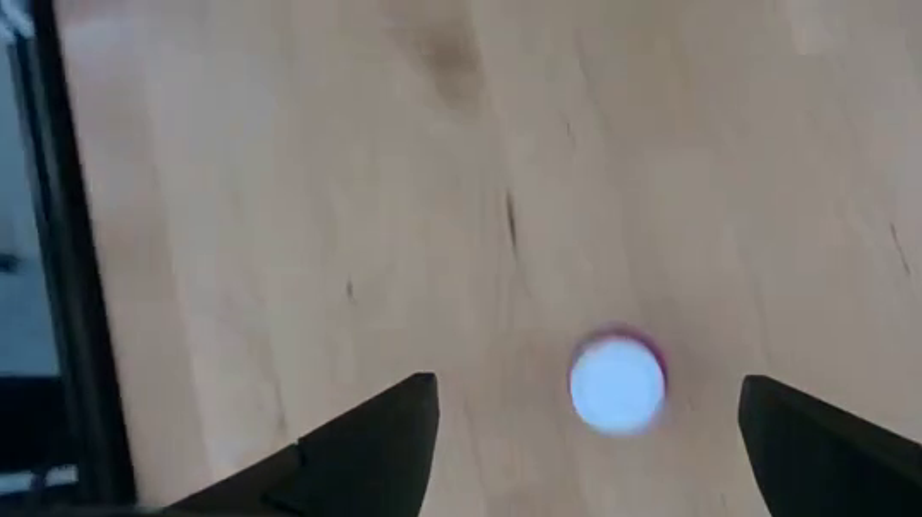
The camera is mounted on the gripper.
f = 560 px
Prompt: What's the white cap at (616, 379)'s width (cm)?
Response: 2.7 cm wide.

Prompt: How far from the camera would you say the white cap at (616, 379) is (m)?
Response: I'd estimate 0.159 m.

